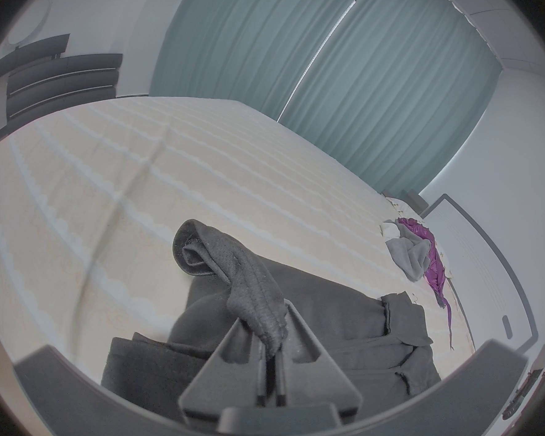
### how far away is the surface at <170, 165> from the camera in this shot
23.0 cm from the camera.

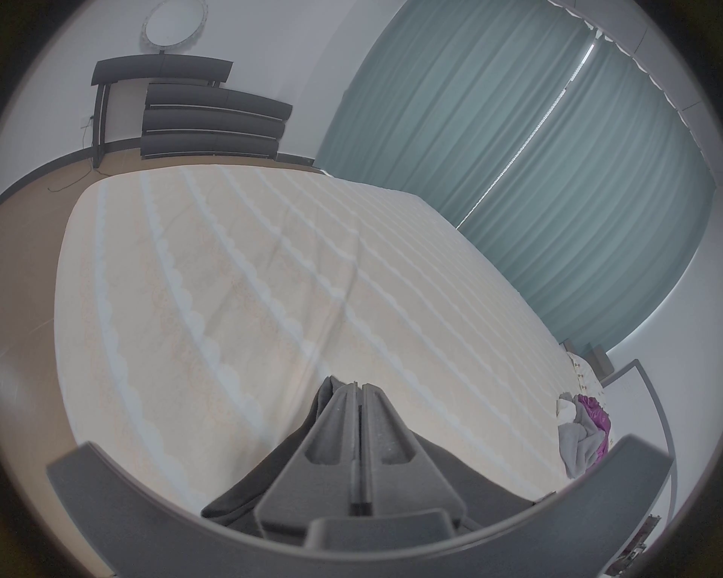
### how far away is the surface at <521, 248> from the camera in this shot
114.4 cm from the camera.

